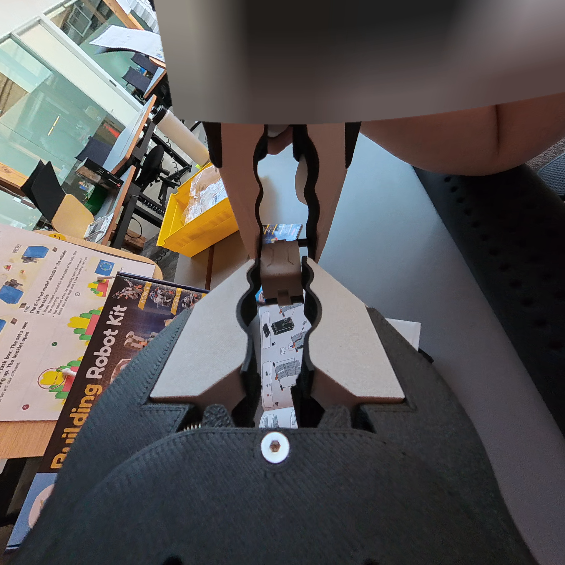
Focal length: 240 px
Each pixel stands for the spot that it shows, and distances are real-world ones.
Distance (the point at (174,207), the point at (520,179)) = 788mm.
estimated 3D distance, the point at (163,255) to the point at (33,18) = 5736mm.
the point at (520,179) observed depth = 282mm.
